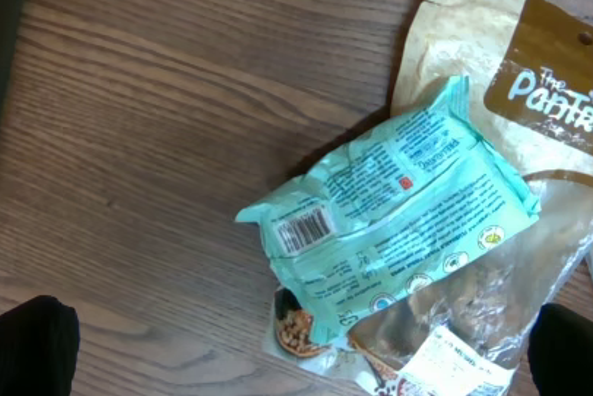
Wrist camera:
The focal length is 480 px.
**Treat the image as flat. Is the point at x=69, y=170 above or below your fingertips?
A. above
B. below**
A. above

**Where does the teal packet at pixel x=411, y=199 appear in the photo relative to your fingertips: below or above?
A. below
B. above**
B. above

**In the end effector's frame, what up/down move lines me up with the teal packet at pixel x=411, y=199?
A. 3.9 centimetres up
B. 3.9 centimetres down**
B. 3.9 centimetres down

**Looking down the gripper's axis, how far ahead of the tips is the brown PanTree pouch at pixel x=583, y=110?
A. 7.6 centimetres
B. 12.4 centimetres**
B. 12.4 centimetres

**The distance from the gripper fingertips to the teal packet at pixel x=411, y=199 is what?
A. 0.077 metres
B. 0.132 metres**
B. 0.132 metres

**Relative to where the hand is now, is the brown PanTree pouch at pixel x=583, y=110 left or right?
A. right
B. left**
A. right

